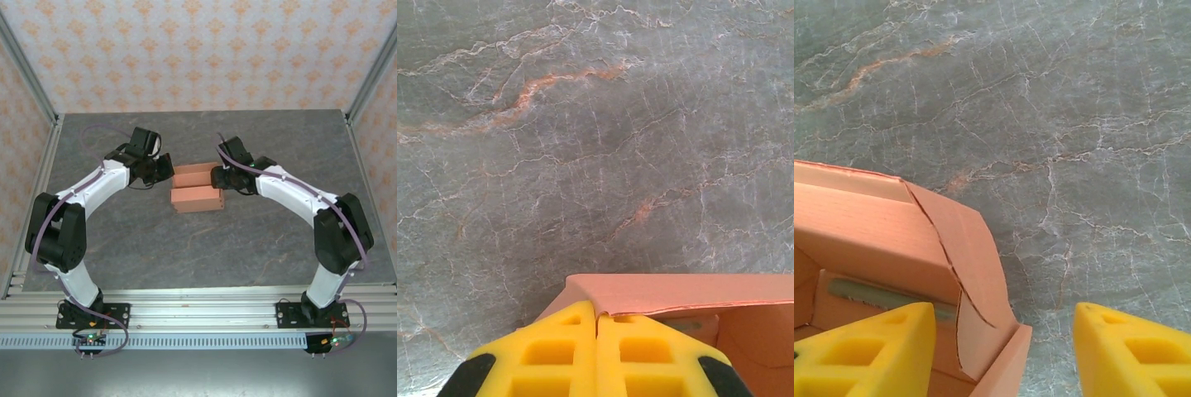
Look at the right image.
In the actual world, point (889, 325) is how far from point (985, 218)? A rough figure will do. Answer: approximately 137 mm
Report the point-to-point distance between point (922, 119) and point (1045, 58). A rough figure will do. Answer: approximately 95 mm
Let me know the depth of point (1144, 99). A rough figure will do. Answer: approximately 202 mm
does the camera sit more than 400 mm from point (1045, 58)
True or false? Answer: false
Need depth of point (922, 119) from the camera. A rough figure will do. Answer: approximately 229 mm
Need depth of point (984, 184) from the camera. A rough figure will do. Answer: approximately 214 mm
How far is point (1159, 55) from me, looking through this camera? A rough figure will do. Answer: approximately 204 mm
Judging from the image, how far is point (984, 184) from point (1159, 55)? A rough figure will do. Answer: approximately 142 mm
